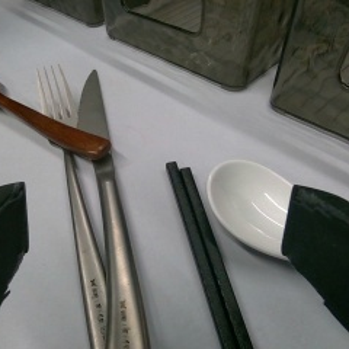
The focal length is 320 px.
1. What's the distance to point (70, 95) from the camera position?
approx. 9.0 inches
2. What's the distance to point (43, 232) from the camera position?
approx. 6.0 inches
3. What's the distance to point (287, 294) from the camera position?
approx. 5.3 inches
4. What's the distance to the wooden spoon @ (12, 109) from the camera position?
approx. 7.9 inches
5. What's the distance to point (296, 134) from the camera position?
approx. 7.9 inches
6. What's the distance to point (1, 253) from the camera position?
approx. 2.7 inches
